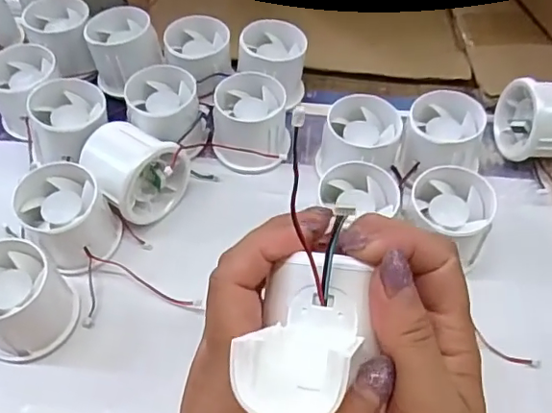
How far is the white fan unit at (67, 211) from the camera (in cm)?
34.5
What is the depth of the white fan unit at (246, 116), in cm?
39.7
